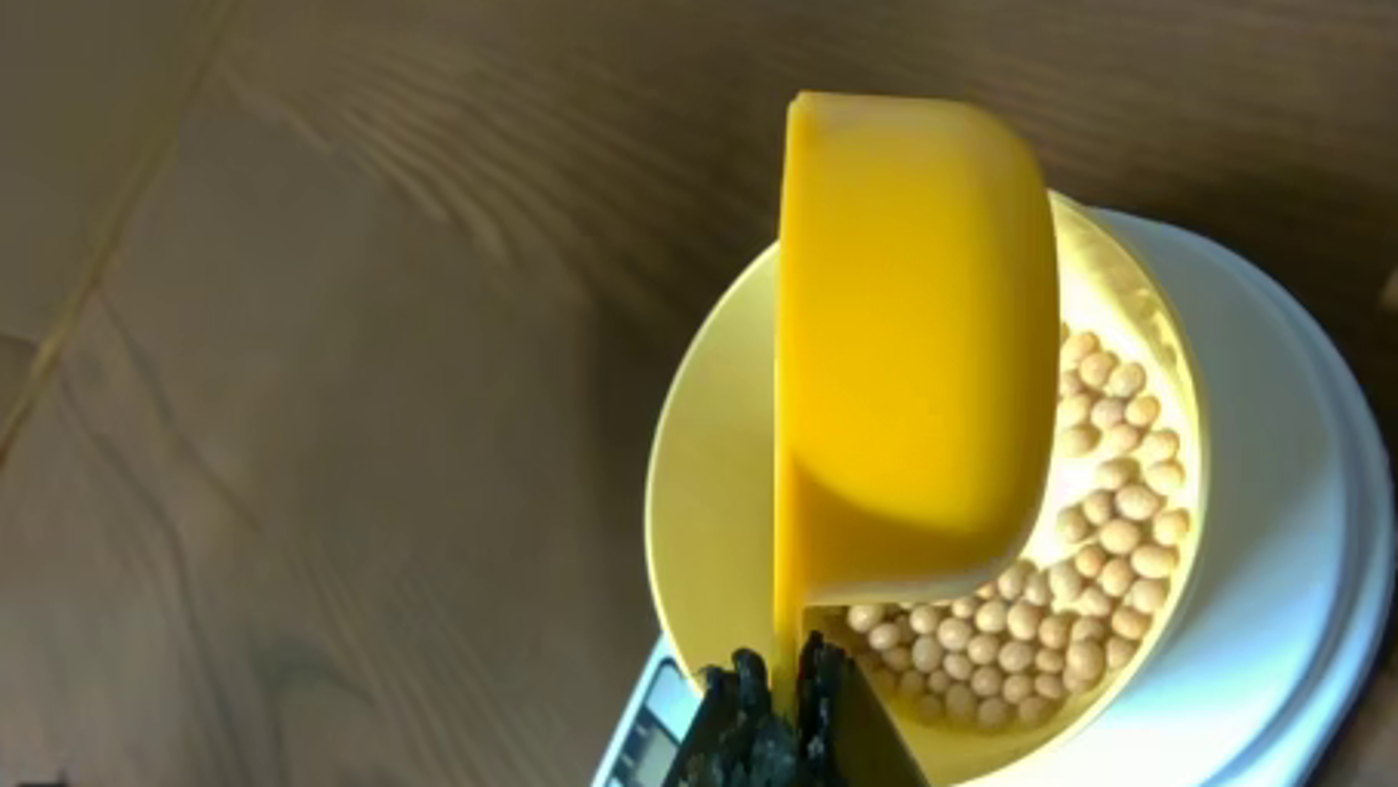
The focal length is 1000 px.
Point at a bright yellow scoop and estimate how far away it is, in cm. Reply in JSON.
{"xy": [914, 305], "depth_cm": 9.8}
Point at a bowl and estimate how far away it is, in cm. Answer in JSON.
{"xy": [711, 484], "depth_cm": 23.0}
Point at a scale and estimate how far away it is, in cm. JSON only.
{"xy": [1187, 763], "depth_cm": 18.7}
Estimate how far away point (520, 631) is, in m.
0.36
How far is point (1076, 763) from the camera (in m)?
0.20
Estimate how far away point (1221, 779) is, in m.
0.19
